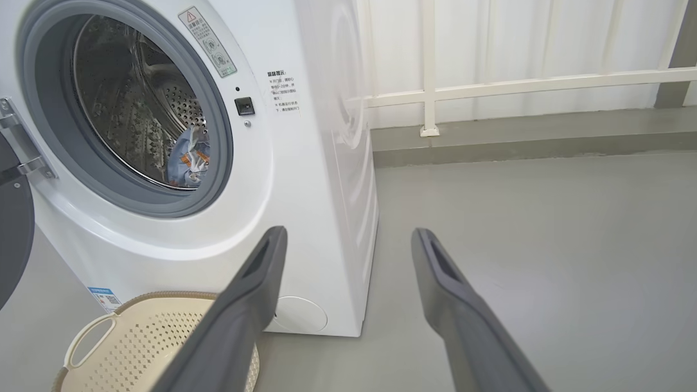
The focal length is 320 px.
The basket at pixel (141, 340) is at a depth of 56.7 centimetres.
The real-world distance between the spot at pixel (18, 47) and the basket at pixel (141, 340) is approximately 50.1 centimetres.
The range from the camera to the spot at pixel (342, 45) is 47.4 centimetres.
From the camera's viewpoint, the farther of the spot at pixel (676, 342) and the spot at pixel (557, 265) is the spot at pixel (557, 265).
